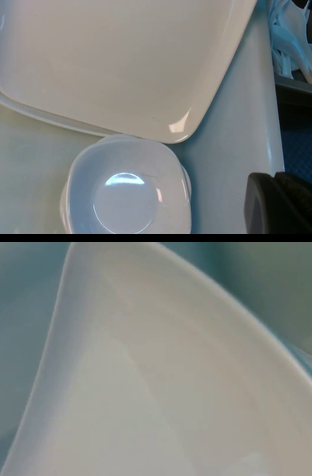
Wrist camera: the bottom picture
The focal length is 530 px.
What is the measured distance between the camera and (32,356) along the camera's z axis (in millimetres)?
420

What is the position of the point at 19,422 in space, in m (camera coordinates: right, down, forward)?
(-0.112, 0.053, 0.441)

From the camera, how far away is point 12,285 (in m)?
0.38

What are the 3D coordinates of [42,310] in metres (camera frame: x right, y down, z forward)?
(-0.084, -0.035, 0.405)

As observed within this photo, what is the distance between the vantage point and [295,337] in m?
0.41

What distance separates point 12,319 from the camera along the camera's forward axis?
39.6cm

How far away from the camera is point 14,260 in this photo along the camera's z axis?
37.7 centimetres

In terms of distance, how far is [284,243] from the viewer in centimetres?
35.9

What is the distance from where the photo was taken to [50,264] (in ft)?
1.28

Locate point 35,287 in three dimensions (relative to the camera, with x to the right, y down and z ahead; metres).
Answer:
(-0.086, -0.050, 0.393)

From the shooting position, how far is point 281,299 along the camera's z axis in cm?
39.7

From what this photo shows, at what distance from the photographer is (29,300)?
1.299 feet
